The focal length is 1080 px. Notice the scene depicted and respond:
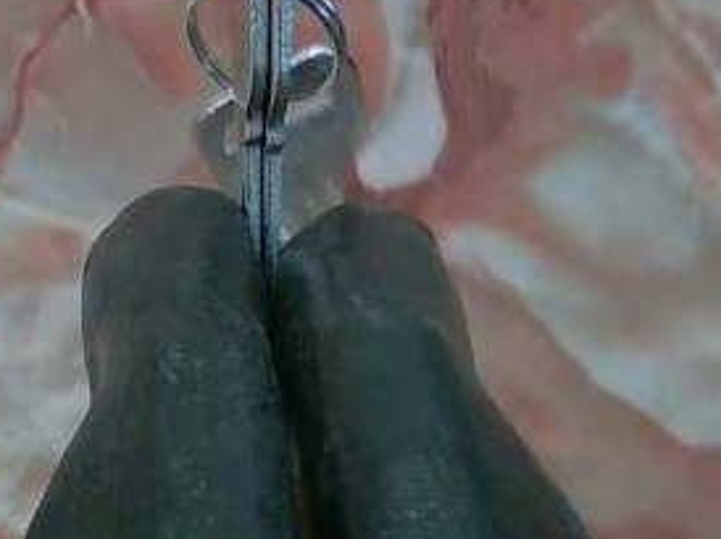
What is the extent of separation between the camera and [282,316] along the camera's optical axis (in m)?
0.086

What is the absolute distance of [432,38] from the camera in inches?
9.82

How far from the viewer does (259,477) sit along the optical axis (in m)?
0.064

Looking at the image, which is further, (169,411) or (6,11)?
(6,11)

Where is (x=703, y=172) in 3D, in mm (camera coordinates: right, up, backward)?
(77, 22, -258)

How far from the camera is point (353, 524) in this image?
63 millimetres

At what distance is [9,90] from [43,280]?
0.191ft

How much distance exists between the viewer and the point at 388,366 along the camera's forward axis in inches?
2.85

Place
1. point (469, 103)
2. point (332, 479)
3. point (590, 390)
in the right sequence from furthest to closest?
1. point (590, 390)
2. point (469, 103)
3. point (332, 479)

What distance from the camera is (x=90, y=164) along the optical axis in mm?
278

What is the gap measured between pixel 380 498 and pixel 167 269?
0.093 ft

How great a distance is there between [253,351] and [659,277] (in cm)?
21.2

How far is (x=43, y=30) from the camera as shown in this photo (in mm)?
260

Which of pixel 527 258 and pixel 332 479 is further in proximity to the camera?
pixel 527 258

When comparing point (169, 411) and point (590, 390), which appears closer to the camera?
point (169, 411)

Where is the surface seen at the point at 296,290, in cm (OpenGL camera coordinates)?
(-0.5, -0.2, -8.7)

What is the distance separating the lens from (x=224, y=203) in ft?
0.321

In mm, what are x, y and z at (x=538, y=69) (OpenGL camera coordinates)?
(39, 45, -250)

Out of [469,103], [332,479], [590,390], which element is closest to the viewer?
[332,479]

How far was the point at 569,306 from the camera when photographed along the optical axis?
280 mm

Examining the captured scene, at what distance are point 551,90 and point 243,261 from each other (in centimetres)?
17.6

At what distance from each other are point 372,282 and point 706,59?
0.602 feet
